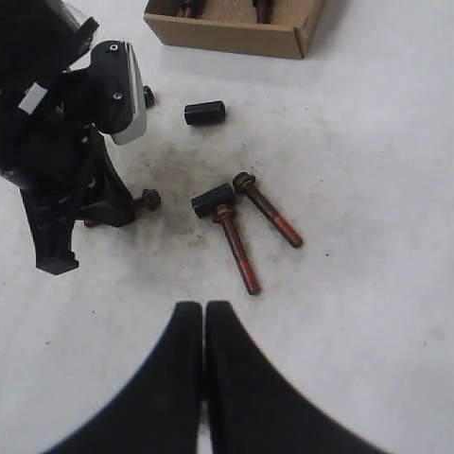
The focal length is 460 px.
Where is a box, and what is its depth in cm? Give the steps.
Location: (226, 37)
Endpoints: (151, 29), (314, 29)
Size in the image = 314 - 151 = 163 px
Real size ≈ 15.5 cm
Distance from the camera = focal length · real size / size in the image = 460 · 15.5 / 163 = 43.7 cm
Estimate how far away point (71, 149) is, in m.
0.300
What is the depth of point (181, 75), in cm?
44.8
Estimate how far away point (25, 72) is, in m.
0.260
